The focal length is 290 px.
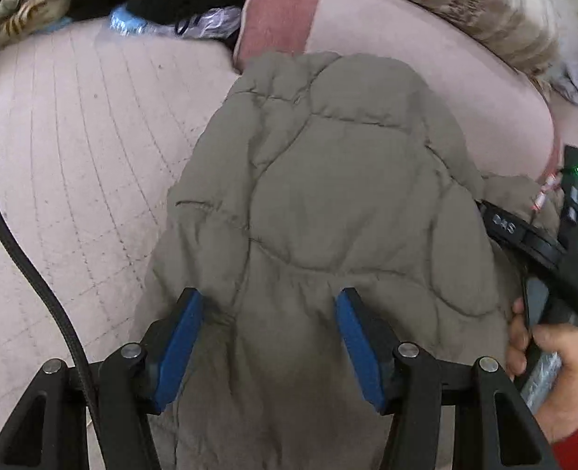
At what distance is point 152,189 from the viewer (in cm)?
22.7

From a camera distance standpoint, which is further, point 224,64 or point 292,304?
point 224,64

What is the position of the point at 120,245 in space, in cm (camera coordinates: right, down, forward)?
(-12.9, 1.0, 19.2)

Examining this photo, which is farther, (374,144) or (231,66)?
(231,66)

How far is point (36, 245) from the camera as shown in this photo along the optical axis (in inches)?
6.39

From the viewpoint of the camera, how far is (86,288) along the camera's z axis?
167mm

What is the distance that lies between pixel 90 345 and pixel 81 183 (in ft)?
0.467

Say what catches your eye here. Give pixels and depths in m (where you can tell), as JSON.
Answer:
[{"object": "pink sofa seat", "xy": [62, 150], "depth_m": 0.208}, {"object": "olive-grey quilted puffer jacket", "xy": [319, 197], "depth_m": 0.155}, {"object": "patterned blanket", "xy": [16, 1]}]

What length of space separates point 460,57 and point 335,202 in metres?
0.446

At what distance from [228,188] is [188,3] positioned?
0.419m

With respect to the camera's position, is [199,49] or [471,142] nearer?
[199,49]

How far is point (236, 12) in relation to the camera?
0.365m

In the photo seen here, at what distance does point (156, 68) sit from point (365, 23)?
0.306 meters

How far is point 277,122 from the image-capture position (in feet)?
0.557

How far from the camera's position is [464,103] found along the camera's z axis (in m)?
0.396

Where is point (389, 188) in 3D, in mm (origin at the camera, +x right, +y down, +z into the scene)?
(60, -27, 160)

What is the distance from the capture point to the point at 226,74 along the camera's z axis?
14.20 inches

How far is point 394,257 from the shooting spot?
0.152 meters
